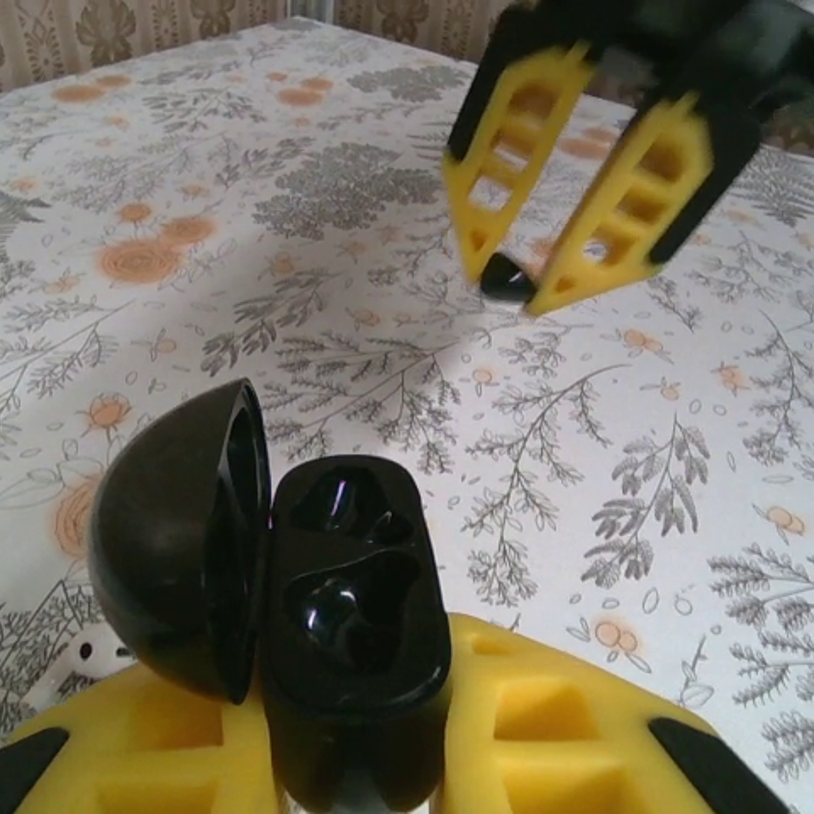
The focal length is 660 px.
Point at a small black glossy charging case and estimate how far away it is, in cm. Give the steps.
Pixel: (302, 592)
Edges: (134, 439), (445, 720)
Size in pixels = √((445 − 134)² + (720 − 439)²) = 419 px
Real size ≈ 4.5 cm
Depth = focal length × real size ÷ size in pixels = 660 × 4.5 ÷ 419 = 7.1 cm
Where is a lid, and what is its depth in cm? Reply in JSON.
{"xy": [178, 516], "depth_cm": 6.5}
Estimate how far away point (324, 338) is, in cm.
32.3
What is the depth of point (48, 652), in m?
0.200
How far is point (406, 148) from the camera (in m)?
0.499
